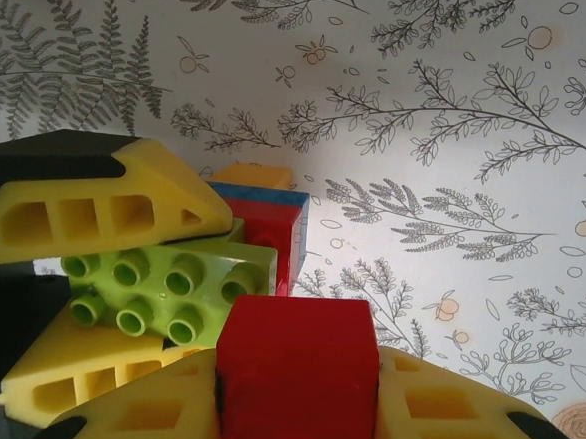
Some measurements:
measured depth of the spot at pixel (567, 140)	173 mm
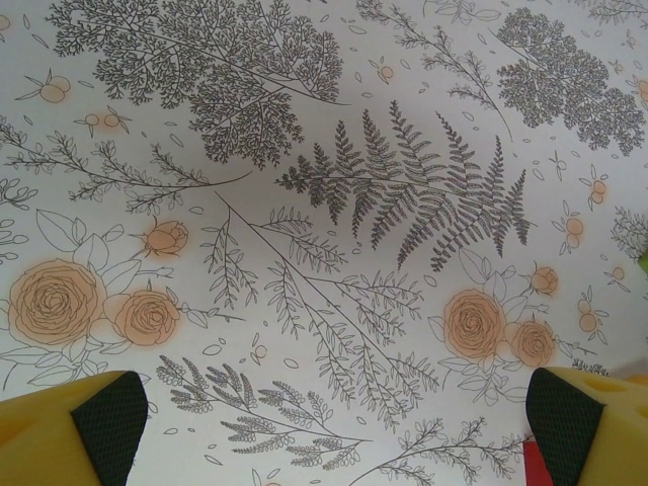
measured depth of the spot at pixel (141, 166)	201 mm
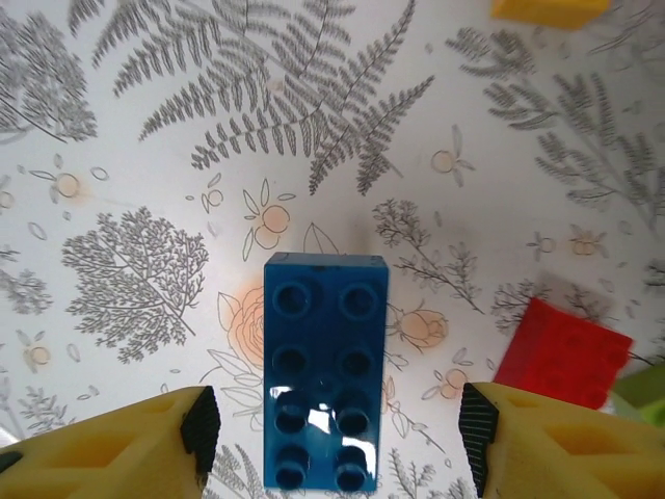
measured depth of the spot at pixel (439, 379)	166 mm
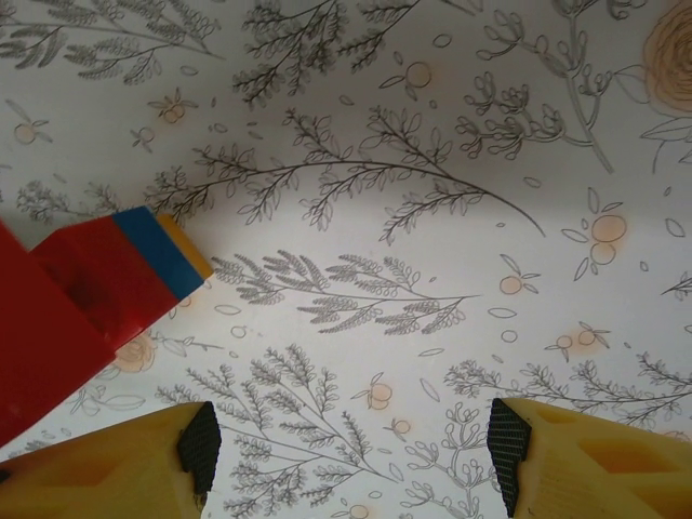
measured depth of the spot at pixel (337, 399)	193 mm
